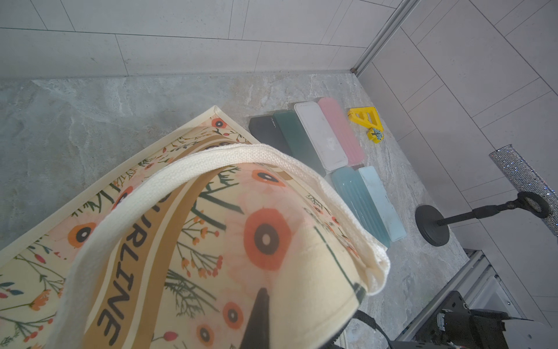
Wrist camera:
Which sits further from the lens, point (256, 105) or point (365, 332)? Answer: point (256, 105)
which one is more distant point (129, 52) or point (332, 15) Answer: point (332, 15)
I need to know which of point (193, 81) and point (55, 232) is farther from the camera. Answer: point (193, 81)
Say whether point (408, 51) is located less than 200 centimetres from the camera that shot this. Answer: yes
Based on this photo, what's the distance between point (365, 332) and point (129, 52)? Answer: 73.0 centimetres
